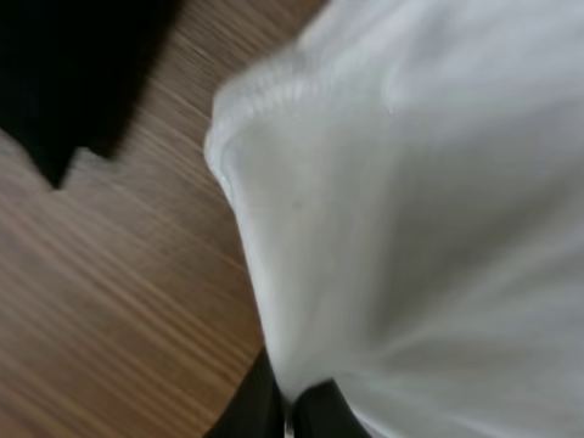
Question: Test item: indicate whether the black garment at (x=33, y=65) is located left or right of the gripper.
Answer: Pretty sure it's left.

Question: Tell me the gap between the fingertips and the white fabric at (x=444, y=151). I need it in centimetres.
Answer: Roughly 6.9 centimetres.

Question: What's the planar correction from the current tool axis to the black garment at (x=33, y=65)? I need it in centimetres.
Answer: It's 6.2 centimetres left and 6.4 centimetres up in the gripper's frame.

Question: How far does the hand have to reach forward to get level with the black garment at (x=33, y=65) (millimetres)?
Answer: 31 millimetres ahead.

